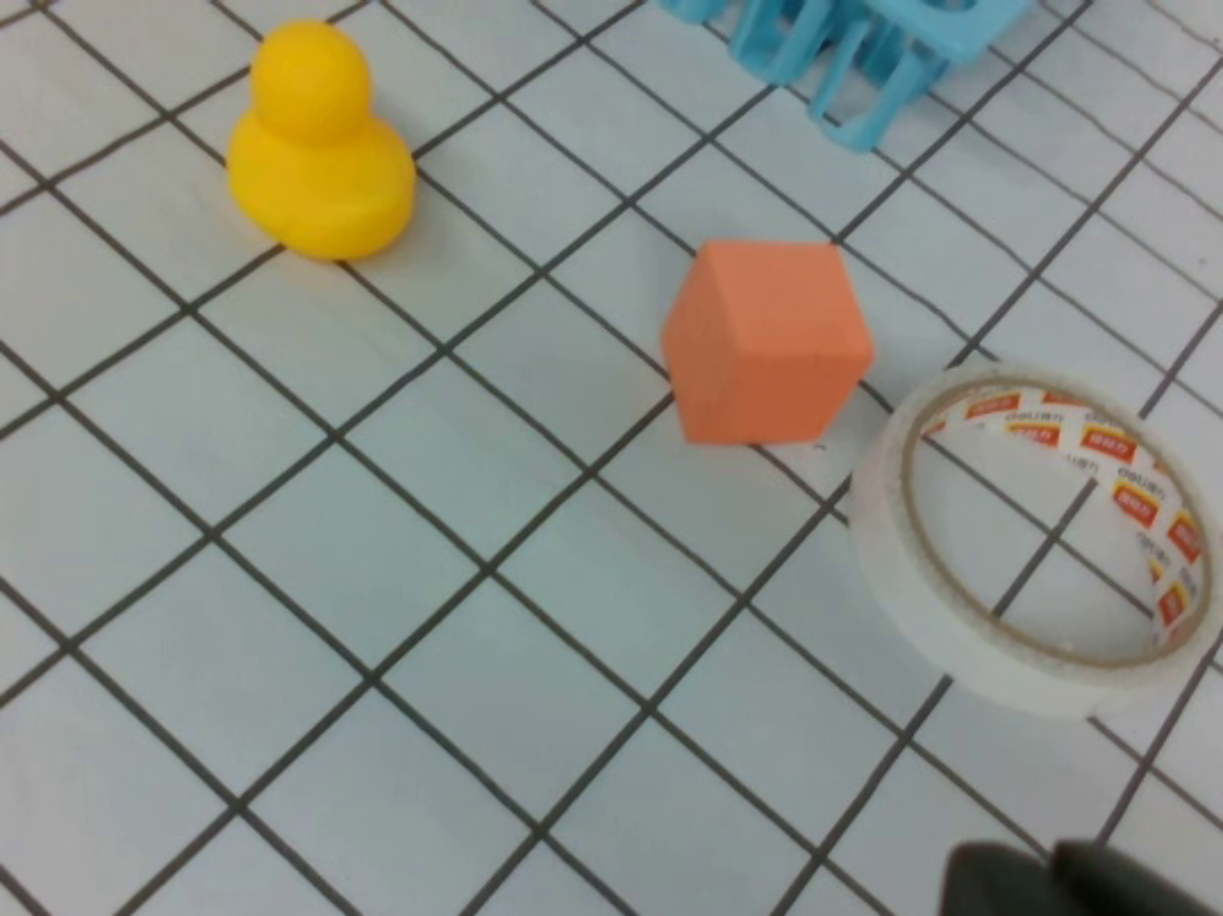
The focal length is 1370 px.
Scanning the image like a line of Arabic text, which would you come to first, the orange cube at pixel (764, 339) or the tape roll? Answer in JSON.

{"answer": "the tape roll"}

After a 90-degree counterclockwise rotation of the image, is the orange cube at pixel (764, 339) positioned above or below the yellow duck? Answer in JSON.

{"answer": "above"}

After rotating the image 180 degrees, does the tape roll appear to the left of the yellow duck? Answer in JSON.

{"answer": "yes"}

